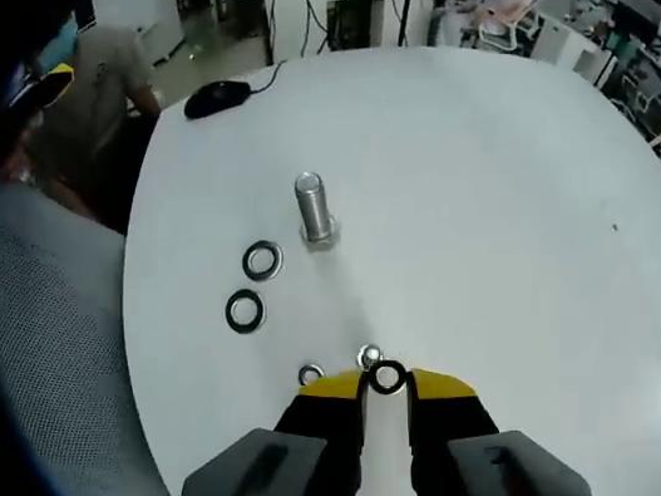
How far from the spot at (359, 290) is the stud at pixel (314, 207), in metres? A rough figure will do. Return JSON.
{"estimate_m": 0.07}
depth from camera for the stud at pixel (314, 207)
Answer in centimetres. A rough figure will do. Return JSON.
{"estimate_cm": 18}
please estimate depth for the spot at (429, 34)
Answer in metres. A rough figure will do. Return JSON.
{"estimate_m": 1.44}
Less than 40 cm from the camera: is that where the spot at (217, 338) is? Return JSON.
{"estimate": true}
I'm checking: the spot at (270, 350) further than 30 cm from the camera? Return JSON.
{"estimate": false}
